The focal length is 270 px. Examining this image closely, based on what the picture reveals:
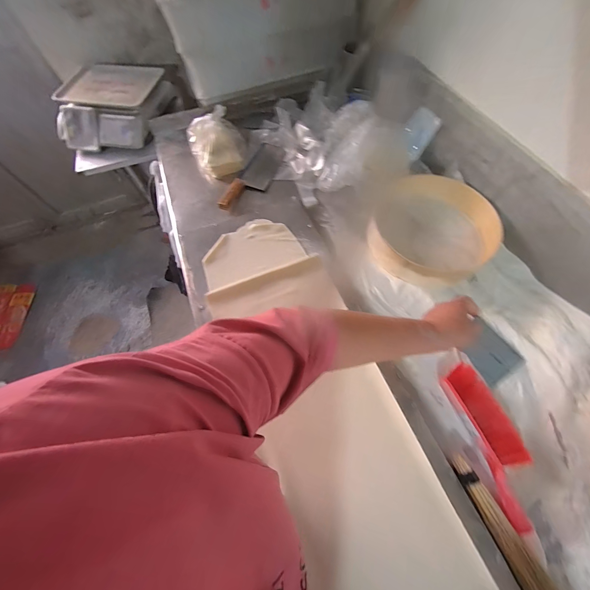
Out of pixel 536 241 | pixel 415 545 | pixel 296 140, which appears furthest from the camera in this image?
pixel 296 140

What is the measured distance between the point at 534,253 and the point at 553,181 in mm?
159

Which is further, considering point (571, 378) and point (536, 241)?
point (536, 241)

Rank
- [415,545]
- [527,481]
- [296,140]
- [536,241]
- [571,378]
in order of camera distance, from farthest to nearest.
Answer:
[296,140], [536,241], [571,378], [527,481], [415,545]

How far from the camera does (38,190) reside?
5.108 feet

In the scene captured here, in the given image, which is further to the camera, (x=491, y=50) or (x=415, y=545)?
(x=491, y=50)

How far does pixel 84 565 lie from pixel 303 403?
0.378 metres

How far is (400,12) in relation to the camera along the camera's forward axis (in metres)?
0.726

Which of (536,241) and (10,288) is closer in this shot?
(536,241)

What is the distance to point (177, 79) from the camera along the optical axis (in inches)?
47.24

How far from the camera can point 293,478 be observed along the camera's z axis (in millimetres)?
411

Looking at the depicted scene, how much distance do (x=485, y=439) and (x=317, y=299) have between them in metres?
0.399

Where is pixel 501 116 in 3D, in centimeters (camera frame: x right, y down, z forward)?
(47.0, -40.7, 61.4)

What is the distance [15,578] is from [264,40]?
3.936 ft

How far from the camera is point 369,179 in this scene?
805 millimetres

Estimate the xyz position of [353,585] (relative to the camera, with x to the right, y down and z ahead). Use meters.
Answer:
(0.081, 0.403, 0.373)

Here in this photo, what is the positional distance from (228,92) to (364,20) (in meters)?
0.518

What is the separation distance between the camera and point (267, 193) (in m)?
0.805

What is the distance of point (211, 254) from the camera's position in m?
0.707

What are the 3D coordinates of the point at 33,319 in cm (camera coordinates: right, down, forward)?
(-155.8, 14.3, 160.2)

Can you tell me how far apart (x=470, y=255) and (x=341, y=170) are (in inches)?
15.81

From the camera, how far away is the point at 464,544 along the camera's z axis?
38.9 centimetres

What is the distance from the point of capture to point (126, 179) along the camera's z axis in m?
1.594
